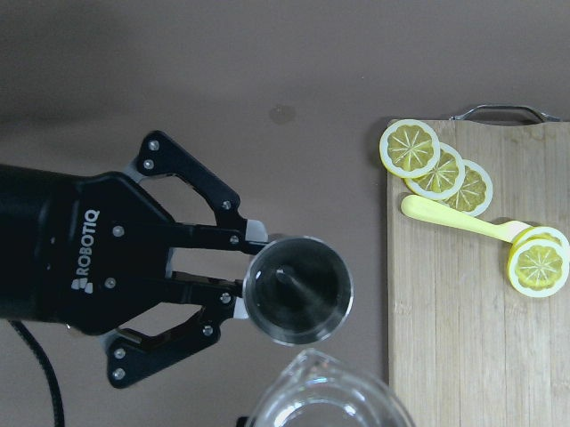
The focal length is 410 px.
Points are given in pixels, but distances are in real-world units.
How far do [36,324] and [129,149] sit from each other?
0.20 meters

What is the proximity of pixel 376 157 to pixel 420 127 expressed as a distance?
5.1 cm

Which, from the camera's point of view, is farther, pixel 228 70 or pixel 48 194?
pixel 228 70

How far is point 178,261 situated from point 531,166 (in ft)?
1.19

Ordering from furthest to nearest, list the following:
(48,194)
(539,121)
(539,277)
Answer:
(539,121) → (539,277) → (48,194)

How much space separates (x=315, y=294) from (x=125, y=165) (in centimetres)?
29.9

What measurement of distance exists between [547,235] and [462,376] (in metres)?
0.16

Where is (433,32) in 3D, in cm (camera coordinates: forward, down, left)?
(43.1, -18.9, -15.4)

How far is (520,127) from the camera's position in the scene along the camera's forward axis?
409 millimetres

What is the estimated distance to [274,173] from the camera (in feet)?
1.37

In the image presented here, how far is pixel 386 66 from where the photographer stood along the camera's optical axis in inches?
16.85

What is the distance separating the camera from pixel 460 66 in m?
0.43

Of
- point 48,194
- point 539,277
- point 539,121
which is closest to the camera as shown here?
point 48,194

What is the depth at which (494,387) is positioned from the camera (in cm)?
39.4

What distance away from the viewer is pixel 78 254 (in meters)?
0.19

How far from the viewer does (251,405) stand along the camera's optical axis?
0.40m

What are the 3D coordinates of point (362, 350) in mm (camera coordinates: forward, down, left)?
(409, 138, -75)

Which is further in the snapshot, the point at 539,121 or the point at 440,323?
the point at 539,121

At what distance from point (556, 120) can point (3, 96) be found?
56.7 cm

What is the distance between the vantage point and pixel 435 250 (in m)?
0.40

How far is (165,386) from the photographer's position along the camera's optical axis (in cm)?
40.3

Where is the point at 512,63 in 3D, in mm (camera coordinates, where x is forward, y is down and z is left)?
(430, -156, -237)

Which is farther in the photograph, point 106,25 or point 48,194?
point 106,25
